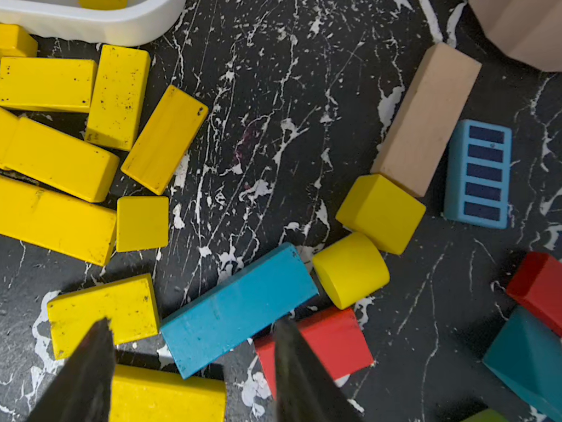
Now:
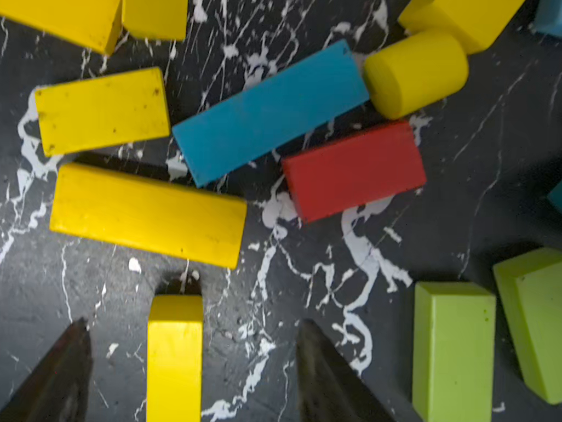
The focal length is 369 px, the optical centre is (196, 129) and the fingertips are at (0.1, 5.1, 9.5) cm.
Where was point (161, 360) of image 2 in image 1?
out of view
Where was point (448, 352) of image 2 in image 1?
out of view
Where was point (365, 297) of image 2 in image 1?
out of view
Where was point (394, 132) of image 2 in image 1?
[342, 319]
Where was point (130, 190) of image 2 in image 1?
[128, 388]
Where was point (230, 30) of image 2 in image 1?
[204, 234]
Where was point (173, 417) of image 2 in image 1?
out of view
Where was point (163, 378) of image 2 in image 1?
out of view
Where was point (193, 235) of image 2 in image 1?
out of view
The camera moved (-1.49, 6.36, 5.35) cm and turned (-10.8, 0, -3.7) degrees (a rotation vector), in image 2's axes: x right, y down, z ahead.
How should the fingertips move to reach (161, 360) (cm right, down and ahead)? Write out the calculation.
In image 1: out of view, so can't triangulate
Estimated depth ≈ 16.4 cm
Right of the camera ≈ -1.5 cm
Down from the camera ≈ 9.6 cm
Offset = (right, down, depth) − fingertips = (-1.5, 9.6, 16.4) − (0.1, 5.1, 9.5) = (-1.6, 4.5, 6.9) cm
Is that point where the fingertips would close? no
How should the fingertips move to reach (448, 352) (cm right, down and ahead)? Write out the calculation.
In image 1: out of view, so can't triangulate
Estimated depth ≈ 17.3 cm
Right of the camera ≈ 11.9 cm
Down from the camera ≈ 9.8 cm
Offset = (right, down, depth) − fingertips = (11.9, 9.8, 17.3) − (0.1, 5.1, 9.5) = (11.8, 4.7, 7.8) cm
Is that point where the fingertips would close? no
